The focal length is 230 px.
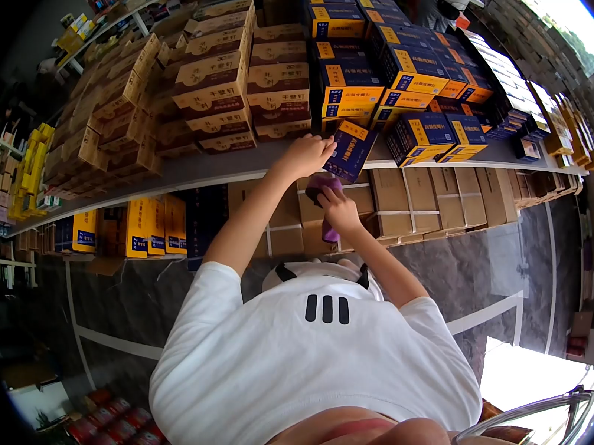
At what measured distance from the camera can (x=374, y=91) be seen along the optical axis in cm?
40.2

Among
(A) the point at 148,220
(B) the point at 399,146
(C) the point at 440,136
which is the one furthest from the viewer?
(A) the point at 148,220

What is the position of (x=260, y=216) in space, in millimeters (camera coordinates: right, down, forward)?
(-67, -11, 410)

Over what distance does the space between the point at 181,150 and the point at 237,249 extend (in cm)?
34.3

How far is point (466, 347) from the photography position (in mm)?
1436

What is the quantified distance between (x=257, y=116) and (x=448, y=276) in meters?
1.770

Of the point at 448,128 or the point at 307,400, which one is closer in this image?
the point at 307,400

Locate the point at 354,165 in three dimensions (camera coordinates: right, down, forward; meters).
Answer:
(0.125, -0.127, 0.481)

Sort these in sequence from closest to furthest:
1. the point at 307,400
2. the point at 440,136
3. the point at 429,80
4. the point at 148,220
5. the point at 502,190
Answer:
1. the point at 307,400
2. the point at 429,80
3. the point at 440,136
4. the point at 502,190
5. the point at 148,220

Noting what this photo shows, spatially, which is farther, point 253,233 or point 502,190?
point 502,190

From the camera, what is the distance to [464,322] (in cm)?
148.1

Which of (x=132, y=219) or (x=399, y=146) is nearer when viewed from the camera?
(x=399, y=146)

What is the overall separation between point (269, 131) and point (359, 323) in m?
0.449

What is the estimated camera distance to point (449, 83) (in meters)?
0.439

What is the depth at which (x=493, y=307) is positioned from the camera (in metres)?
1.474

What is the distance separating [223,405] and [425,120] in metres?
0.620

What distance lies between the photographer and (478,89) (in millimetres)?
430

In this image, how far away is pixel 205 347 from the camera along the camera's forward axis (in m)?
0.225

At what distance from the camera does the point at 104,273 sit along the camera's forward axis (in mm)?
927

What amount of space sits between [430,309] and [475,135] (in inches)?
17.92

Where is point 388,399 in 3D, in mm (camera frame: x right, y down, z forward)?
(84, 169, 155)

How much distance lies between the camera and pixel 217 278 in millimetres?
344

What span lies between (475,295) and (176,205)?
2533 mm
